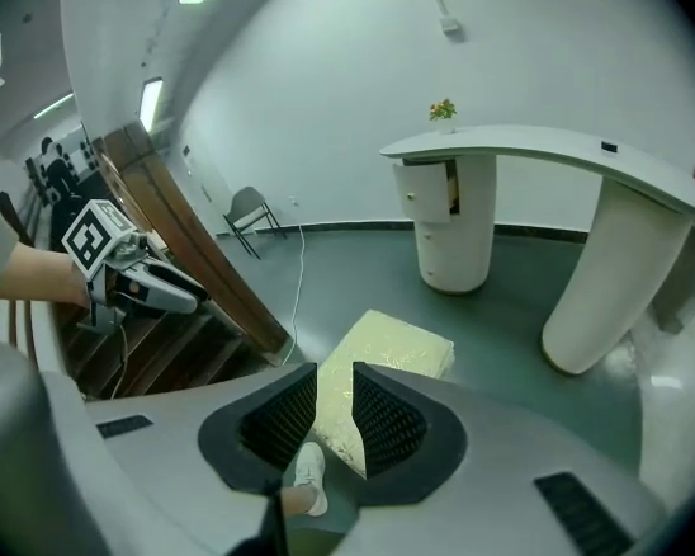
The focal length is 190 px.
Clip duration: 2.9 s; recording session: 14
How distant is the spot @ [388, 352] from pixel [232, 350]?
~0.95 m
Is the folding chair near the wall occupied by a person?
No, the chair is empty.
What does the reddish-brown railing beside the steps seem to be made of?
It seems to be made of wood.
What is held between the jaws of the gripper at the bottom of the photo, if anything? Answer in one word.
Nothing
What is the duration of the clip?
The clip lasts 2.9 s.
